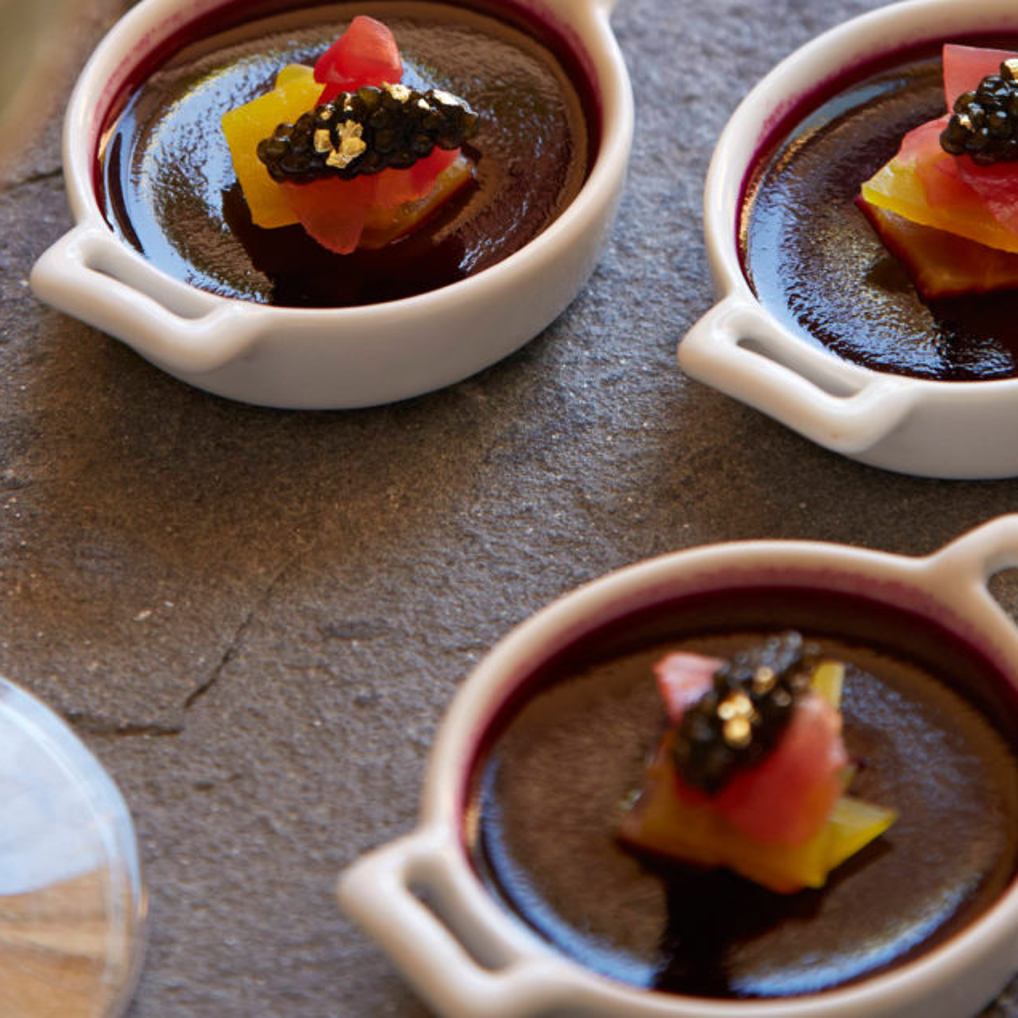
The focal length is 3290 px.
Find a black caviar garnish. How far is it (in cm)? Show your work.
Pixel: (365, 133)
Edges: (258, 154), (471, 111)
Size in pixels = sqrt((471 - 258)**2 + (154 - 111)**2) = 217 px
Physical size ~ 3.0 cm
Depth = focal length * physical size / size in pixels = 3290 * 3.0 / 217 = 45.5 cm
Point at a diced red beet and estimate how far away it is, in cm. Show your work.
Pixel: (360, 191)
Edges: (349, 252), (370, 16)
Size in pixels = sqrt((370 - 349)**2 + (252 - 16)**2) = 237 px
Physical size ~ 3.3 cm
Depth = focal length * physical size / size in pixels = 3290 * 3.3 / 237 = 45.8 cm
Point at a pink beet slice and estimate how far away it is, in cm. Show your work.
Pixel: (778, 773)
Edges: (661, 660), (826, 818)
Size in pixels = sqrt((826 - 661)**2 + (818 - 660)**2) = 228 px
Physical size ~ 2.7 cm
Depth = focal length * physical size / size in pixels = 3290 * 2.7 / 228 = 39.0 cm
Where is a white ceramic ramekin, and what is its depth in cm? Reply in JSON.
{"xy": [415, 320], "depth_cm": 44.3}
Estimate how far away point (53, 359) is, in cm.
47.1
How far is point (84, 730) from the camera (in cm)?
42.8
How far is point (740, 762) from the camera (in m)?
0.39
